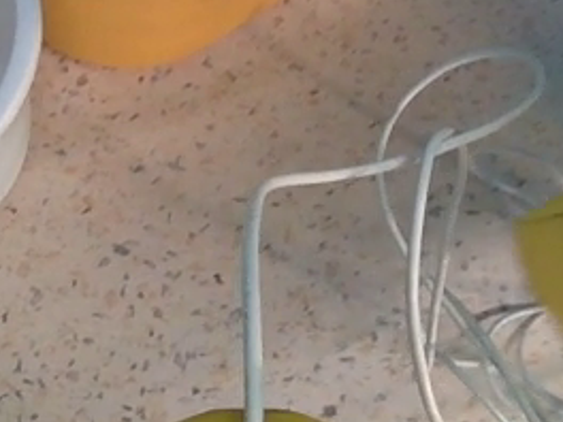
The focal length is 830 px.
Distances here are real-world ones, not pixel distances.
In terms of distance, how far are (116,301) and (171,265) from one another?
1.9 centimetres

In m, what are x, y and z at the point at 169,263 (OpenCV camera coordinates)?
(-0.033, 0.015, 0.242)

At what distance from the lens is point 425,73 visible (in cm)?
28.1

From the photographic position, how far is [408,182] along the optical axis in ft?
0.866

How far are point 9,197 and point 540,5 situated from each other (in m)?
0.196

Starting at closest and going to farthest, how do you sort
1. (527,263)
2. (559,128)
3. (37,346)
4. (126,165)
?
(527,263) → (37,346) → (126,165) → (559,128)

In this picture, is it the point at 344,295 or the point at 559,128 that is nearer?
the point at 344,295

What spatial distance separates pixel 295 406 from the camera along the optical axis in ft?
0.762

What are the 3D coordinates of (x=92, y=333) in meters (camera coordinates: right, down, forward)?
(-0.053, 0.034, 0.231)

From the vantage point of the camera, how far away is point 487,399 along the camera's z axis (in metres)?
0.242

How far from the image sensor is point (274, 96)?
0.879ft

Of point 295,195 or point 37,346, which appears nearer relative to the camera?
point 37,346

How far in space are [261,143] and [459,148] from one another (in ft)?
0.209

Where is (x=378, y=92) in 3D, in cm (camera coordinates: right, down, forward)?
(3.2, -3.9, 27.5)

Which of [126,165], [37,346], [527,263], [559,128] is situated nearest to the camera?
[527,263]

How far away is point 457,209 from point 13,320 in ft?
0.445

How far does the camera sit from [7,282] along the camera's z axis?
0.760ft

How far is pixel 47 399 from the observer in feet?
0.729

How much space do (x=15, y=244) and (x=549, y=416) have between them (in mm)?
160

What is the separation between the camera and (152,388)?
8.96 inches

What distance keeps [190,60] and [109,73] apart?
27 mm

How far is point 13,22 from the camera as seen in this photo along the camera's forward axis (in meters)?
0.191

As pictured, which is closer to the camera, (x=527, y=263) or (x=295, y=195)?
(x=527, y=263)
